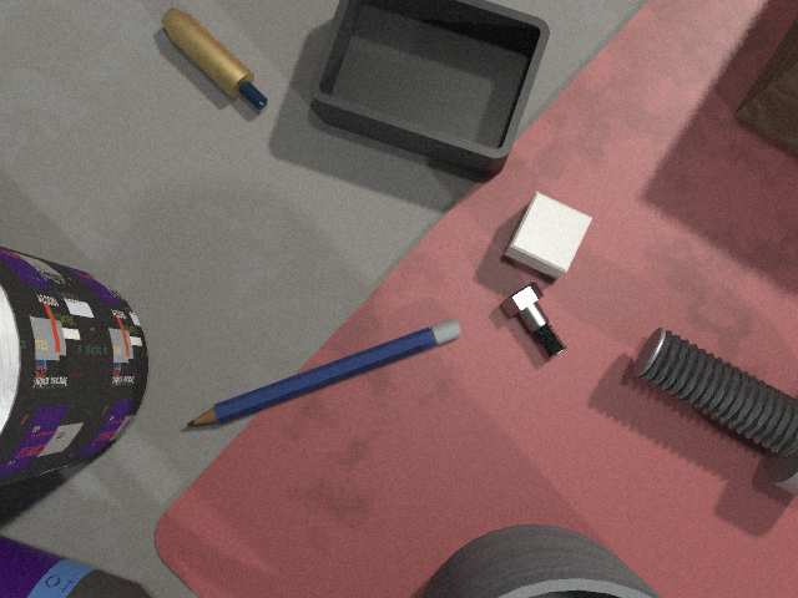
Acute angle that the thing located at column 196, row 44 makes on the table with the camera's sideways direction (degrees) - 44 degrees
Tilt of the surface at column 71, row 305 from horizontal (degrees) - 90 degrees
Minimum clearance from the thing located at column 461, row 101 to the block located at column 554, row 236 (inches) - 0.6 inches
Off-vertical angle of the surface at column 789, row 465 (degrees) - 0 degrees
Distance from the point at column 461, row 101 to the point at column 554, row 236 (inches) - 2.5 inches
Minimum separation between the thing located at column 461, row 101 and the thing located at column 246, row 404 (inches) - 2.1 inches
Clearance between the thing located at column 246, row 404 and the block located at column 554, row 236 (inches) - 1.2 inches
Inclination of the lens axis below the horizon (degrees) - 85 degrees
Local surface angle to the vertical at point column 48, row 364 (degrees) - 0 degrees
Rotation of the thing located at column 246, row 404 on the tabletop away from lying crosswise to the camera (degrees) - 20 degrees
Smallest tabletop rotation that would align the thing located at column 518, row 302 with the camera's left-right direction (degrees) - 58 degrees
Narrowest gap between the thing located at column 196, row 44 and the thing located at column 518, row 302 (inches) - 4.5 inches
